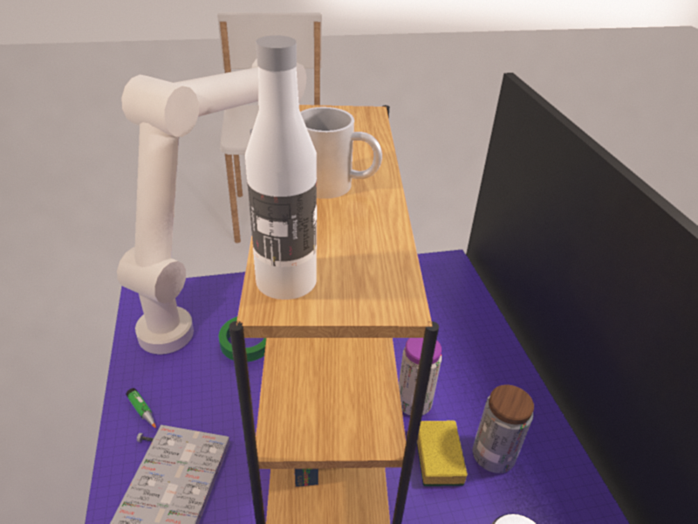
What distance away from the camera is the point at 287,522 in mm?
810

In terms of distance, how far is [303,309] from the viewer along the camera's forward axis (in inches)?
20.77

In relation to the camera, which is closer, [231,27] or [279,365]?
[279,365]

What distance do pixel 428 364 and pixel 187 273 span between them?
190.1 centimetres

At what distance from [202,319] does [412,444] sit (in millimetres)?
649

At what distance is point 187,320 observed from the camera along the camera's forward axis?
109.4 cm

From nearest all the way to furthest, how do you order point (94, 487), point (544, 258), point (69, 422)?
1. point (94, 487)
2. point (544, 258)
3. point (69, 422)

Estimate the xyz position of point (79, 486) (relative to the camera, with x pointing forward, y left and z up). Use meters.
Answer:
(1.562, 0.748, -0.622)

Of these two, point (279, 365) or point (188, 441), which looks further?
point (188, 441)

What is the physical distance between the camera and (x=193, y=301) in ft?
3.900

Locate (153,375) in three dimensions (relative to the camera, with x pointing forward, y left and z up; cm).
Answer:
(103.1, 35.9, -20.7)

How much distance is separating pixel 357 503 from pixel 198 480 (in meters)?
0.243

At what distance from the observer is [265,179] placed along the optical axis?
1.503 ft

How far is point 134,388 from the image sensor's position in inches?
38.90

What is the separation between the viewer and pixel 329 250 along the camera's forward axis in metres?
0.601

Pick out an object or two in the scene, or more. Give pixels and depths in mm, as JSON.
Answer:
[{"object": "jar", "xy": [502, 428], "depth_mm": 827}, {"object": "marker", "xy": [140, 405], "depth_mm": 955}, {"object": "sponge", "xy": [441, 454], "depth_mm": 888}, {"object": "bottle", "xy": [282, 178], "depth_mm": 456}]

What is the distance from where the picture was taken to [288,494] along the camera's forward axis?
0.843 meters

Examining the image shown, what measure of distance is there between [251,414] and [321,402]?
14.6 cm
